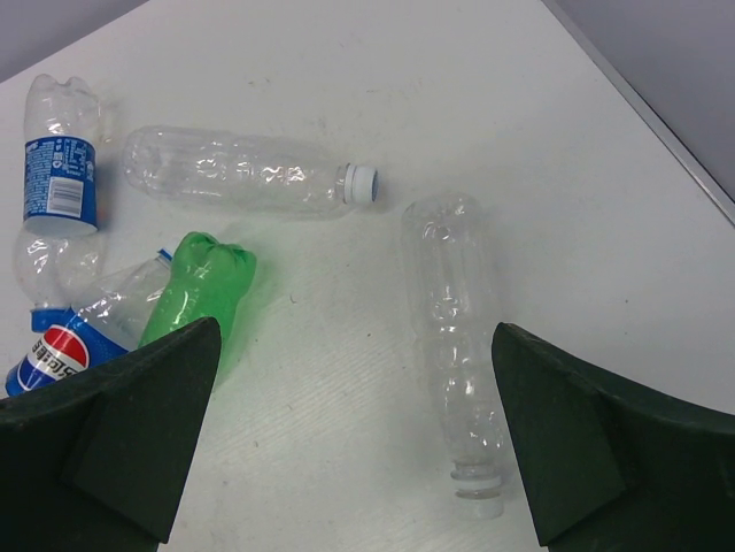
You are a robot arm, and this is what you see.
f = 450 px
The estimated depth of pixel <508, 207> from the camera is 37 centimeters.
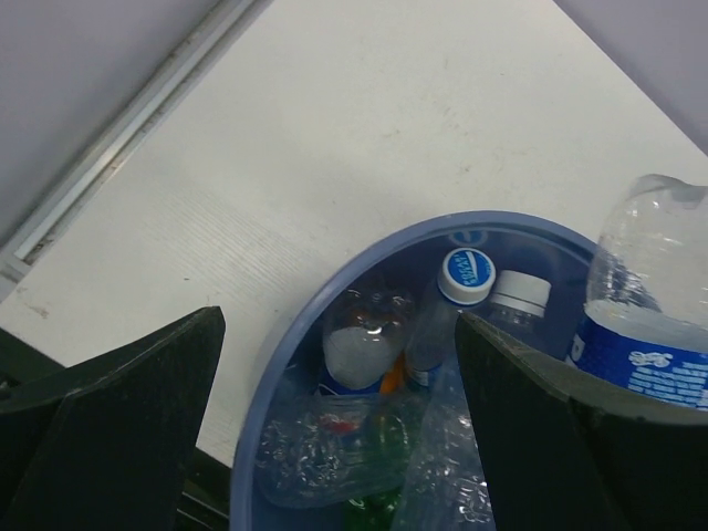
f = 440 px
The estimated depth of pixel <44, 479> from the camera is 6 centimeters.
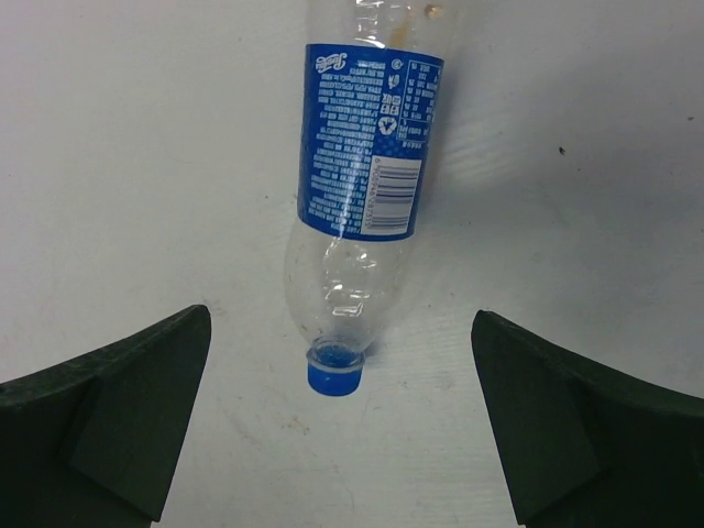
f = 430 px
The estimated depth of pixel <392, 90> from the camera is 17 centimeters.
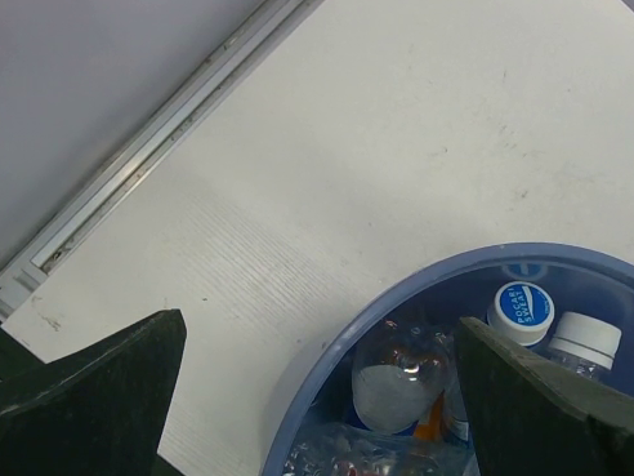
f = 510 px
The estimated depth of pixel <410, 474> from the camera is 27 centimeters.
